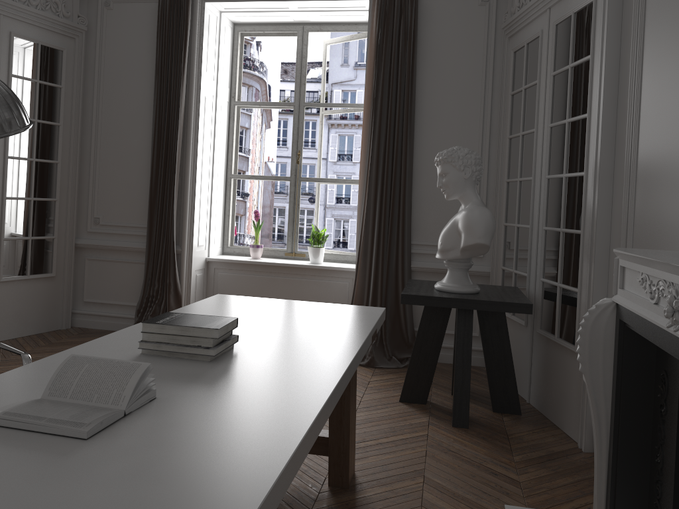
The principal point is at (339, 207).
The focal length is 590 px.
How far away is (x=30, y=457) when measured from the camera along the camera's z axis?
1.12 meters

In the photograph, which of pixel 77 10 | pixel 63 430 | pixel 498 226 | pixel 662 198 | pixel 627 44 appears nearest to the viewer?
pixel 63 430

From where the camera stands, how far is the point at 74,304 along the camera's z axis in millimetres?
5461

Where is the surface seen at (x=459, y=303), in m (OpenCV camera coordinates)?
(0.70, 0.56, 3.41)

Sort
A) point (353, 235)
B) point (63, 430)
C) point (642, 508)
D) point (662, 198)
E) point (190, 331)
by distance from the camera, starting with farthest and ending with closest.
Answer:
point (353, 235) → point (662, 198) → point (642, 508) → point (190, 331) → point (63, 430)

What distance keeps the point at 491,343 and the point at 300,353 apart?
206 centimetres

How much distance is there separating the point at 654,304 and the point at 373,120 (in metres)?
3.27

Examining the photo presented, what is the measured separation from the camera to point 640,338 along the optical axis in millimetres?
2175

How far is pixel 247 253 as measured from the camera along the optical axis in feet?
19.2

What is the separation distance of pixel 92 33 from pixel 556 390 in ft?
16.1

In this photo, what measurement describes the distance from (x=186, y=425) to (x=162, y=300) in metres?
4.07

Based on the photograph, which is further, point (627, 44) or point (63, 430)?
point (627, 44)

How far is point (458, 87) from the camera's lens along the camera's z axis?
483cm

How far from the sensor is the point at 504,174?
14.8 ft

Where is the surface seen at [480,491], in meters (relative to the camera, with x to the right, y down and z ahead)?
(0.63, 1.28, 2.64)

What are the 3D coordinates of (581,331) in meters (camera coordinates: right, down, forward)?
(0.95, 0.49, 2.32)

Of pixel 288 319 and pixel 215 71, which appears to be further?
pixel 215 71

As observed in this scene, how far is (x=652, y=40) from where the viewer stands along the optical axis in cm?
286

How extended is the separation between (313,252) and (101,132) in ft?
7.42

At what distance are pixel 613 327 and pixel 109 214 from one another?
448 cm

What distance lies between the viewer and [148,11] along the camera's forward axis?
534cm

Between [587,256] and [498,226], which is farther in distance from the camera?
[498,226]

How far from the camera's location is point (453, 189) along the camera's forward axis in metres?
3.67
